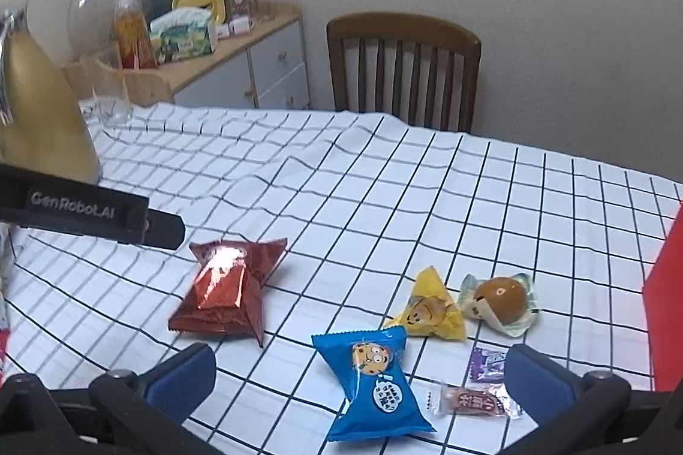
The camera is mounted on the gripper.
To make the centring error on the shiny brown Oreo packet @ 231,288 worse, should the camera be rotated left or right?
right
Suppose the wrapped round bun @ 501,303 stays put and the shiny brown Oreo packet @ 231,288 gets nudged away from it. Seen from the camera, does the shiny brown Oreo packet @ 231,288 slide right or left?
left
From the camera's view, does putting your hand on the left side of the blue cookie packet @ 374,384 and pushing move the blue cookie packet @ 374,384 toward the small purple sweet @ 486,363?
yes
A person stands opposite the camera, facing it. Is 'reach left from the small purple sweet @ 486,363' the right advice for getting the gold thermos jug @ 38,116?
no
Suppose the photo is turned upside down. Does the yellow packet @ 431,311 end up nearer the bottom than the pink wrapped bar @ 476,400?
yes
